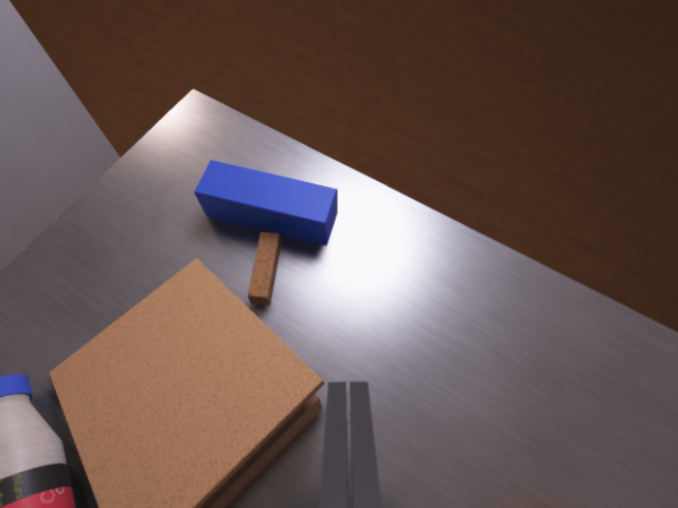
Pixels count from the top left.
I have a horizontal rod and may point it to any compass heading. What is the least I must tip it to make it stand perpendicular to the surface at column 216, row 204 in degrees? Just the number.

0

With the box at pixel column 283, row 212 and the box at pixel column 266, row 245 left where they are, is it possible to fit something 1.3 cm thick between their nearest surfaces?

No.

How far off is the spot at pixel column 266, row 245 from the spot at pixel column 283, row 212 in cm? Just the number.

3.1

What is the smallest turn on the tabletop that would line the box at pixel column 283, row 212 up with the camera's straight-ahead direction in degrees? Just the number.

74

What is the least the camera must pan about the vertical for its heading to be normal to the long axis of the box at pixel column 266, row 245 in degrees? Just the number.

84

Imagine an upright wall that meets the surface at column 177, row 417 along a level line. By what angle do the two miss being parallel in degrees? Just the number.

67

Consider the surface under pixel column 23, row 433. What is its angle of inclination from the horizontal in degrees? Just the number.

51

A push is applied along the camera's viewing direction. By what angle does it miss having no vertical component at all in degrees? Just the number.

64

